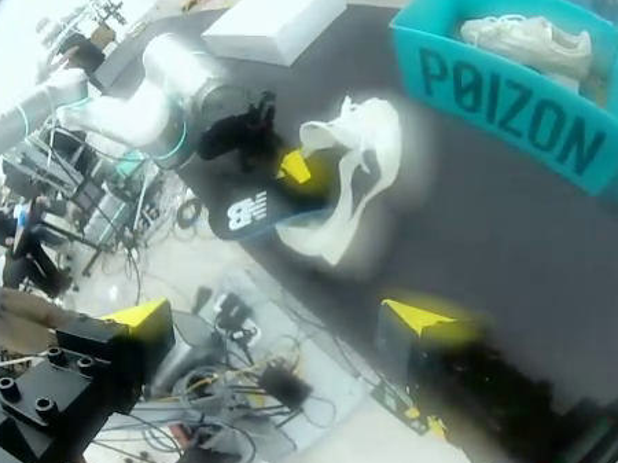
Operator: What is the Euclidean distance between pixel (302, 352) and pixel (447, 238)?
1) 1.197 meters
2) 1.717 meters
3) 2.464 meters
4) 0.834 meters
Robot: 4)
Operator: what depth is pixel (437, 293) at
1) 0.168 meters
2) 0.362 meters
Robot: 2)
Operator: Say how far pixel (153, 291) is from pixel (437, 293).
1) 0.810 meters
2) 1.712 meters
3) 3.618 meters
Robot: 2)
